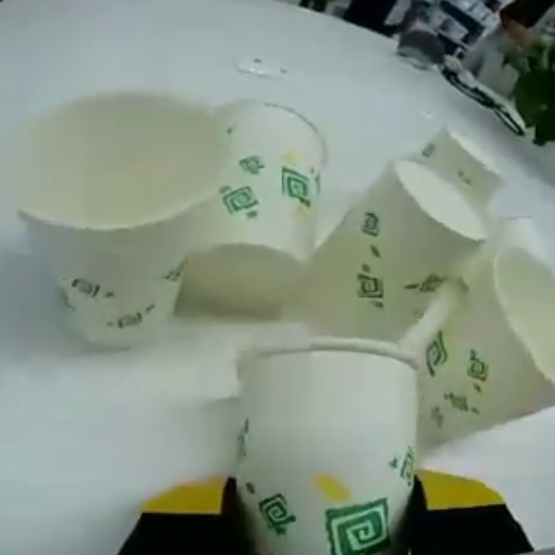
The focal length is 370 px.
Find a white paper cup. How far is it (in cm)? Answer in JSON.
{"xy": [412, 228], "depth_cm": 14.2}
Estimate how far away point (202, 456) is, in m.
0.134
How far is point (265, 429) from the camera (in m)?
0.094
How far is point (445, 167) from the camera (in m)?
0.216
